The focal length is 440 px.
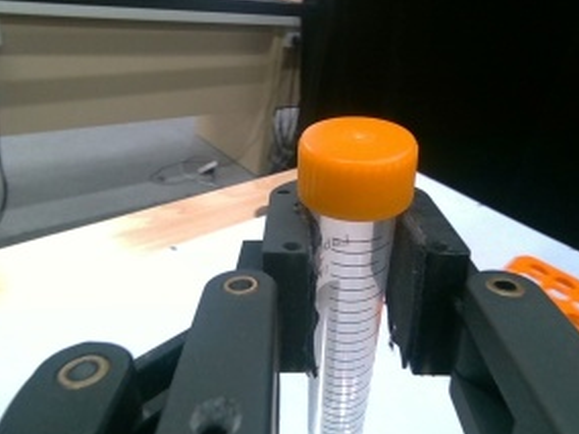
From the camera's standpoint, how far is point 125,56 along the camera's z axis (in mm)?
1454

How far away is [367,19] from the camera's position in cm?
138.7

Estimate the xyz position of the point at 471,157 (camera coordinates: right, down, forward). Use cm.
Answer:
(51.1, -16.6, 122.5)

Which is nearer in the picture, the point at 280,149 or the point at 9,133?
the point at 9,133

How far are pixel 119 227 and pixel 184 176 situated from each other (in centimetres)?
154.6

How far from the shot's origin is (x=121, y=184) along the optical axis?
183.6cm

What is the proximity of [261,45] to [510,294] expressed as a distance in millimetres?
1837

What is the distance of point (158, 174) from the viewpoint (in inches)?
76.56

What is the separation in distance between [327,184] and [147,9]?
4.632ft

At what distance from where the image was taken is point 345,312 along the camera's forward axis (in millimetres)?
95

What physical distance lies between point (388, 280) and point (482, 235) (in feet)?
1.558

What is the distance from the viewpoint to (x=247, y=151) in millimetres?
2069

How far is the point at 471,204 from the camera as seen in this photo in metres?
0.587

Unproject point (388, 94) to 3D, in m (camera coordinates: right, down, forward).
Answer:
(0.321, -0.397, 1.425)

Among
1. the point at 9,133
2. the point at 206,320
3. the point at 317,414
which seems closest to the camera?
the point at 206,320

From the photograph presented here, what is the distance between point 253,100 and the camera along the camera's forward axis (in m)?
1.894

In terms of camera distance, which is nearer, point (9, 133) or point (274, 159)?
point (9, 133)

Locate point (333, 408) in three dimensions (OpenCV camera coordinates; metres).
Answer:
(0.011, 0.048, 0.111)

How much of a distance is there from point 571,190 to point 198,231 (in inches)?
37.40

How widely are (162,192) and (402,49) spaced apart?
3.504 feet

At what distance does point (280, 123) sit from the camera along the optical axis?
1.909 metres

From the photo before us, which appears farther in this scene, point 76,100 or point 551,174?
point 76,100

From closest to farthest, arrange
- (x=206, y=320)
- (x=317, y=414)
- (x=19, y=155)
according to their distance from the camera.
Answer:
(x=206, y=320) → (x=317, y=414) → (x=19, y=155)
